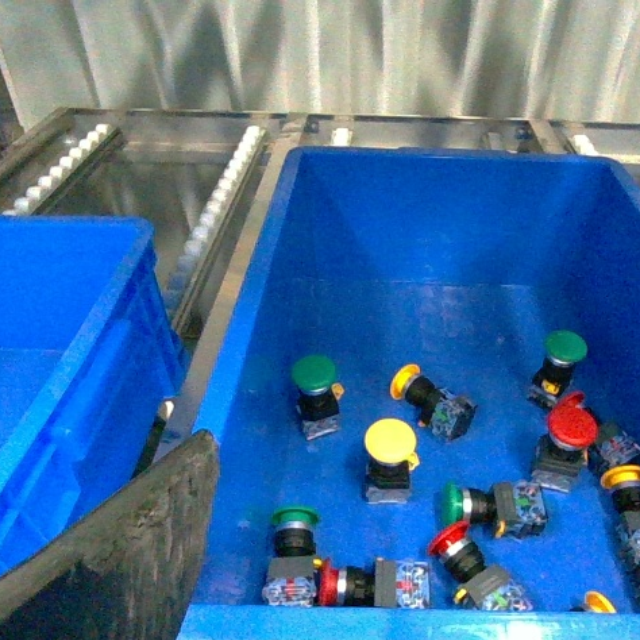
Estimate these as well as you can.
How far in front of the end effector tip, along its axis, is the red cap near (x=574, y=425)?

26 centimetres.

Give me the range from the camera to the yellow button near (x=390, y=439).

43 centimetres.

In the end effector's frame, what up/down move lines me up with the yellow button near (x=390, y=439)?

22 centimetres down.

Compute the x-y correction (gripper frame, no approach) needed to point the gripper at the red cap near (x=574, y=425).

15 centimetres to the right; 21 centimetres down.

